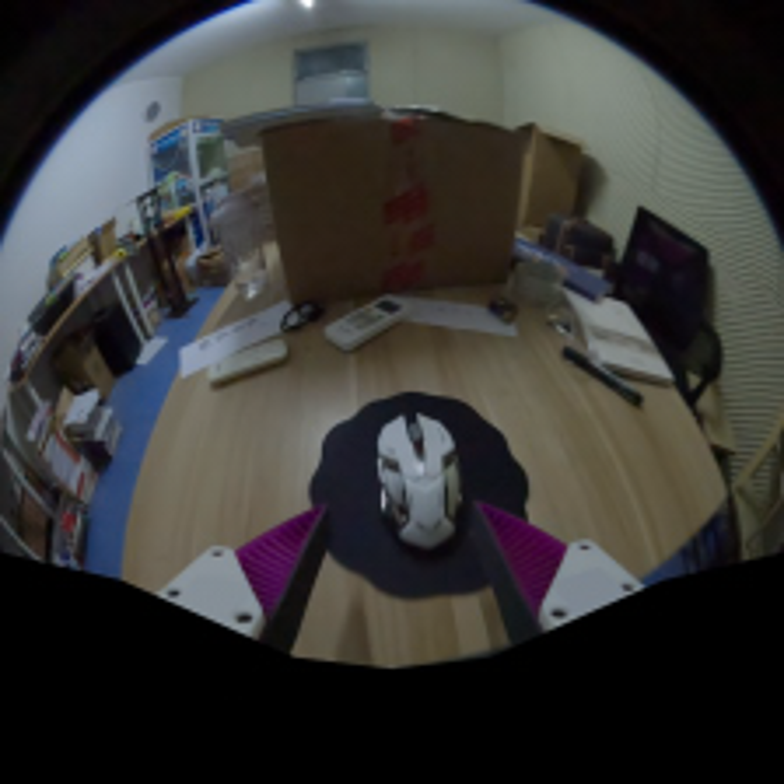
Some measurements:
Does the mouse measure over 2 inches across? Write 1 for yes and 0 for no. 1
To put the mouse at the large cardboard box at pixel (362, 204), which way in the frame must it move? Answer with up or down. Up
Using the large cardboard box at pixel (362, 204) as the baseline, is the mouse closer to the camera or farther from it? Closer
